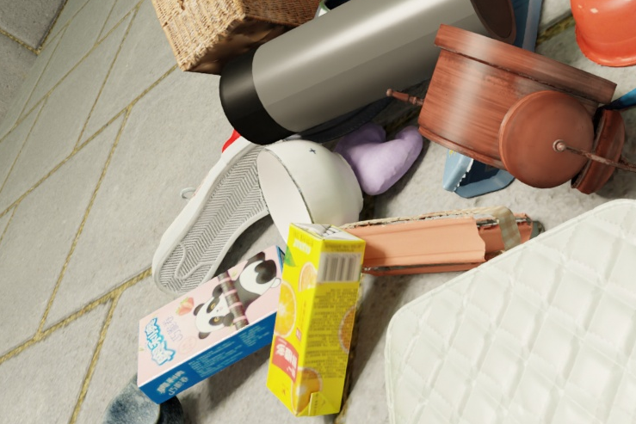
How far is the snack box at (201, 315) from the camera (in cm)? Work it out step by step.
Opposite edges: (279, 247), (144, 393)
Physical size ~ 18.1 cm
Size in the image = sqrt((279 - 144)**2 + (393 - 247)**2) = 199 px
Focal length ~ 790 px
Distance from the camera = focal length * physical size / size in the image = 790 * 18.1 / 199 = 71.9 cm
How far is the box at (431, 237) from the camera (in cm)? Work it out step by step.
Opposite edges: (364, 249), (543, 230)
Physical size ~ 13.5 cm
Size in the image = sqrt((543 - 364)**2 + (249 - 230)**2) = 180 px
Distance from the camera = focal length * physical size / size in the image = 790 * 13.5 / 180 = 59.2 cm
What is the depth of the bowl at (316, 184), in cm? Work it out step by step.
Opposite edges: (263, 199), (355, 175)
Physical size ~ 8.4 cm
Size in the image = sqrt((355 - 263)**2 + (199 - 175)**2) = 95 px
Distance from the camera = focal length * physical size / size in the image = 790 * 8.4 / 95 = 69.9 cm
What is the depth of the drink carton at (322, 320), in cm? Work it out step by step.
Opposite edges: (329, 226), (301, 417)
Physical size ~ 14.7 cm
Size in the image = sqrt((329 - 301)**2 + (417 - 226)**2) = 193 px
Distance from the camera = focal length * physical size / size in the image = 790 * 14.7 / 193 = 60.2 cm
